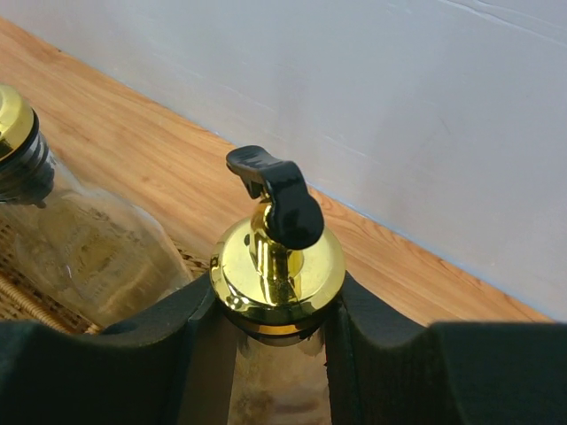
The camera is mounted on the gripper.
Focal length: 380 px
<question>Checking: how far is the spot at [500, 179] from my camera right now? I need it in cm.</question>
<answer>~27.4 cm</answer>
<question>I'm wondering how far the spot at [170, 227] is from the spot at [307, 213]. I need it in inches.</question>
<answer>~14.0 in</answer>
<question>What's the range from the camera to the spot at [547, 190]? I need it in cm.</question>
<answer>~25.7 cm</answer>
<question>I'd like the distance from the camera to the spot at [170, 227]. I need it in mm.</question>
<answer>~407 mm</answer>
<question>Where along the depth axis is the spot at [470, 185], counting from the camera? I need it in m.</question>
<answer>~0.294 m</answer>
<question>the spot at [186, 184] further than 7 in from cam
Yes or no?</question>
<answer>Yes</answer>
